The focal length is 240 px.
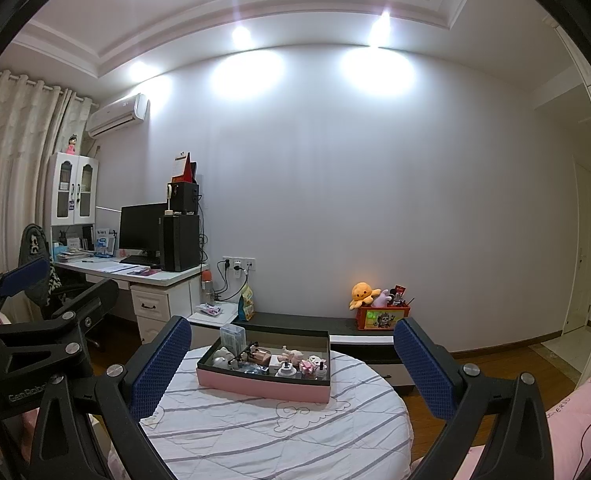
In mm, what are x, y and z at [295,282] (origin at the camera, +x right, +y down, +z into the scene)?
(2, 284, 1615)

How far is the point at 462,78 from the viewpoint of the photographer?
1366mm

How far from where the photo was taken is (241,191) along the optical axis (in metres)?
1.628

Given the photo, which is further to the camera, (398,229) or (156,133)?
(156,133)

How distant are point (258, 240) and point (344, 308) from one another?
0.750 meters

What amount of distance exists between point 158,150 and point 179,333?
2103 mm

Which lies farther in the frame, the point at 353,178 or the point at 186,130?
the point at 186,130

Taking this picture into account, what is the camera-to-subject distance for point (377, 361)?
3.876 feet

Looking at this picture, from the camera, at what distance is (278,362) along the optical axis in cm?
49.8

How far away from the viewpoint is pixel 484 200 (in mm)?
1416

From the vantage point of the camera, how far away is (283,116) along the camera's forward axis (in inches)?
61.96

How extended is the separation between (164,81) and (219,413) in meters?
2.515

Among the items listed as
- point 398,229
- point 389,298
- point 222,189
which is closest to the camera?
point 389,298

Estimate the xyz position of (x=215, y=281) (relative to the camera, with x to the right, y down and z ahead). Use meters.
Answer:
(-0.575, 0.300, 1.671)

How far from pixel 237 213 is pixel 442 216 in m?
1.441

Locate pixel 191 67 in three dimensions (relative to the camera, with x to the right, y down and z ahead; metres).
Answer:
(-0.925, -1.588, 1.641)

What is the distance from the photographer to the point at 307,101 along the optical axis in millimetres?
1548

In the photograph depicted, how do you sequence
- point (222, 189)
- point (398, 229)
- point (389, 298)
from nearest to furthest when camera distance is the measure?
point (389, 298), point (398, 229), point (222, 189)

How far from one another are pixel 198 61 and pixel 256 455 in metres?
2.521

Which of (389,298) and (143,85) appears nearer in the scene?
(389,298)

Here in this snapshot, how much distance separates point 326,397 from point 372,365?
3.171 feet

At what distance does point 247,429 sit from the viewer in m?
0.307

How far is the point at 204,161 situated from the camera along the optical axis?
1.656 metres
